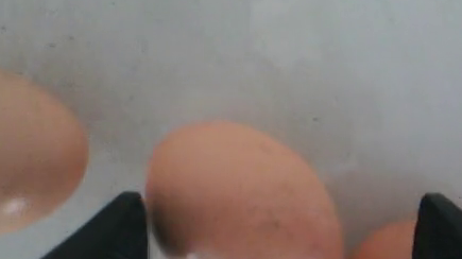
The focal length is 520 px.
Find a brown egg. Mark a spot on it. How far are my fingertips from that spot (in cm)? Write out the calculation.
Where the fingertips would meet: at (284, 228), depth ≈ 12.0 cm
Brown egg: at (247, 225), depth ≈ 11.3 cm
Forward = object depth - fingertip depth = 11.3 - 12.0 = -0.7 cm
Right of the fingertips ≈ -0.8 cm
Down from the fingertips ≈ -0.3 cm
Straight-line distance = √(forward² + right² + down²) = √((-0.7)² + (-0.8)² + (-0.3)²) = 1.1 cm
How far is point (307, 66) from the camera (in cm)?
16.2
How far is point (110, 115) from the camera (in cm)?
15.5
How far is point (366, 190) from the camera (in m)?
0.170
